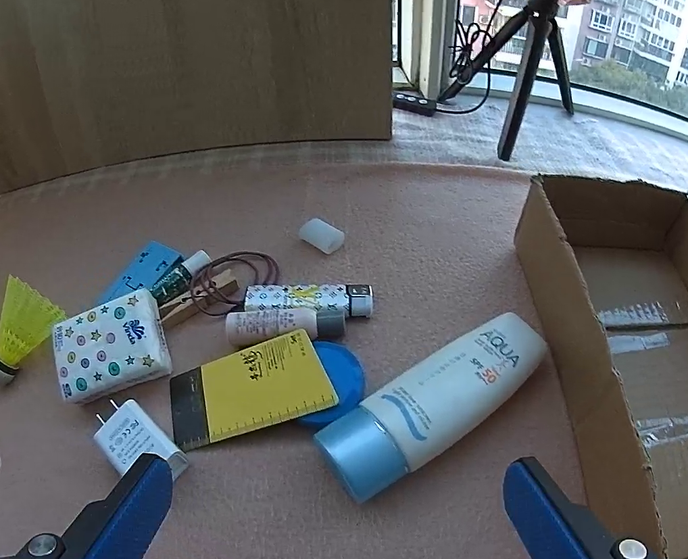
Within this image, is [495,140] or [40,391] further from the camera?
[495,140]

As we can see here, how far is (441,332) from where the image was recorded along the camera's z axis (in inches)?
10.02

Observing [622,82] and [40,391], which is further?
[622,82]

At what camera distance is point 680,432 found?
0.192 metres

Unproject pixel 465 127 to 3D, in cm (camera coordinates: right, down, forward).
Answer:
(13.2, -17.1, 42.7)

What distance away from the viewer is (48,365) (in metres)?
0.250

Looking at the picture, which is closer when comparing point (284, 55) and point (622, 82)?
point (284, 55)

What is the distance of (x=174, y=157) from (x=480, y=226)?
318 millimetres

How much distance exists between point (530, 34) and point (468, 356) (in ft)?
1.140

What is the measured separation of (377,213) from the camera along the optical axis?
329mm

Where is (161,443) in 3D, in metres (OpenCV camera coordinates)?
(-0.096, 0.083, 0.191)

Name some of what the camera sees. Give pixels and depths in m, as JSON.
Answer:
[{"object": "clothespin", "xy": [199, 301], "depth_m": 0.268}, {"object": "blue round lid", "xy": [341, 376], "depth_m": 0.223}, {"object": "cardboard box", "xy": [571, 359], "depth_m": 0.210}]

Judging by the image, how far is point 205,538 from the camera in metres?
0.177

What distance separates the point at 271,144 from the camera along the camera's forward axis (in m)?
0.411

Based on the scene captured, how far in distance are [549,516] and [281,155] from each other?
38.4 centimetres

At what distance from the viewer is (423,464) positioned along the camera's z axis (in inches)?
7.31

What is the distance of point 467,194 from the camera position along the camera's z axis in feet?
1.126

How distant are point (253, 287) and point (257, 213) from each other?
0.299 ft
